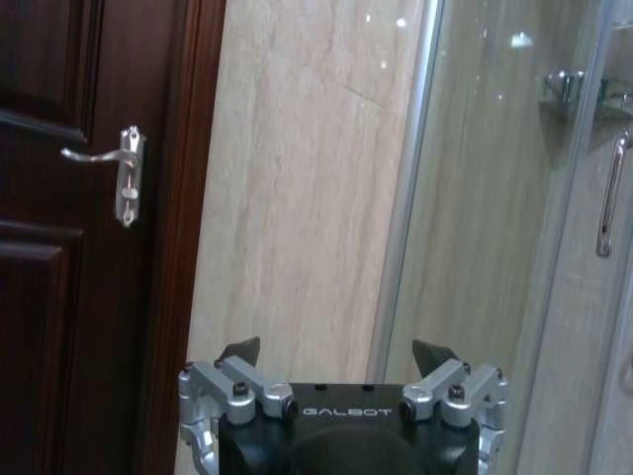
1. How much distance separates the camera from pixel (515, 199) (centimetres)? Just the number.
61.4
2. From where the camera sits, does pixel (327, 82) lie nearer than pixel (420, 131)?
yes
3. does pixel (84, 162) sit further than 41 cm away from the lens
yes
